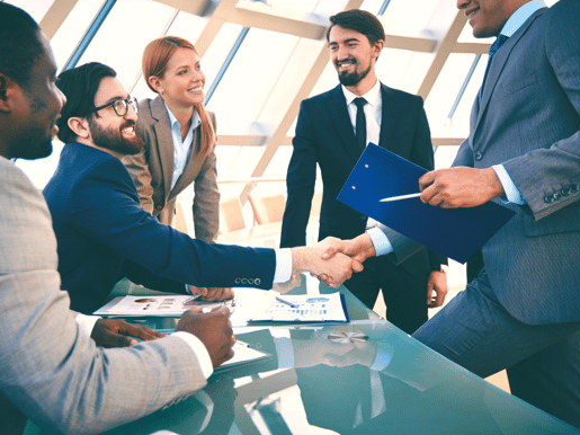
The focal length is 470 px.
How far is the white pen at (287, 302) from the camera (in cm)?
145.8
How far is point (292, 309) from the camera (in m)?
1.359
